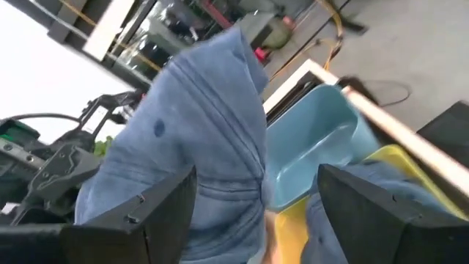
Should someone behind the camera, looking the same way, grab the yellow bin at pixel (x=396, y=156) with their left or right hand to avoid reaching across their body?
Right
If the photo were rotated 360 degrees, which side would the yellow bin at pixel (x=396, y=156) end up on, left or right?
Right
